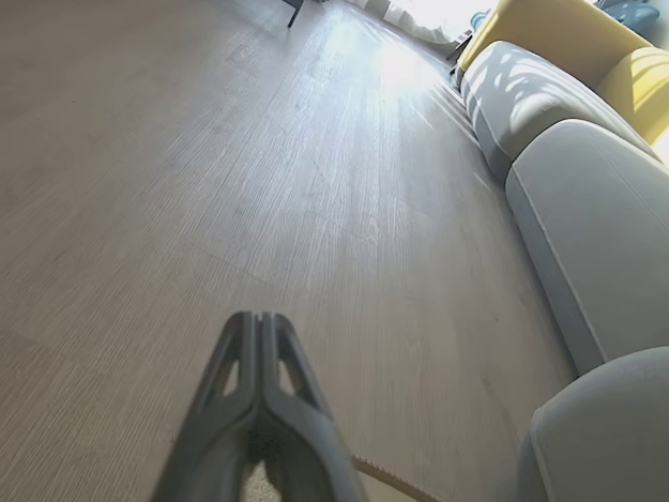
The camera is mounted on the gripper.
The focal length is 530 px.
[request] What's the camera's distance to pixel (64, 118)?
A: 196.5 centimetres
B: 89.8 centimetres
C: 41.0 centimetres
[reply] B: 89.8 centimetres
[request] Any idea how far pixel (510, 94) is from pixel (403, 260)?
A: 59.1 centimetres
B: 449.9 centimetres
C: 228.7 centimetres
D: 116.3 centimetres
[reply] D: 116.3 centimetres
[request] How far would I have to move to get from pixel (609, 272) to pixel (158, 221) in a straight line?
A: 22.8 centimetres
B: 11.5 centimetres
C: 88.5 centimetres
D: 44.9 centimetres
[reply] C: 88.5 centimetres
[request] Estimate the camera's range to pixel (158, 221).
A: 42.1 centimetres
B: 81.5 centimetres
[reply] B: 81.5 centimetres
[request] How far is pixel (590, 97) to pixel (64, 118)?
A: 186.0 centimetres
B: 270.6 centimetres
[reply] A: 186.0 centimetres
